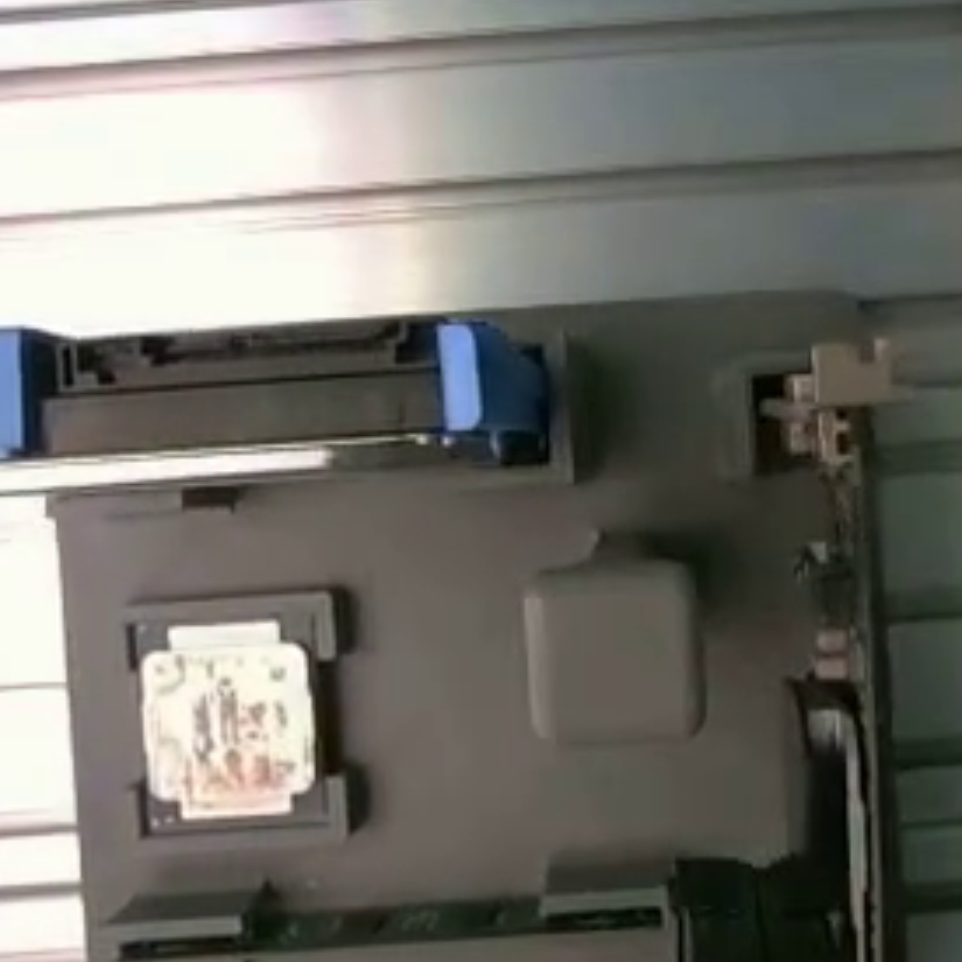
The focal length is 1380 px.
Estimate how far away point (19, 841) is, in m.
0.370
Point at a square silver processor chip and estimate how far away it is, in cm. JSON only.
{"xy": [229, 718], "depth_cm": 34.9}
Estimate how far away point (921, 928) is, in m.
0.374
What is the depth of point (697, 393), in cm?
36.5
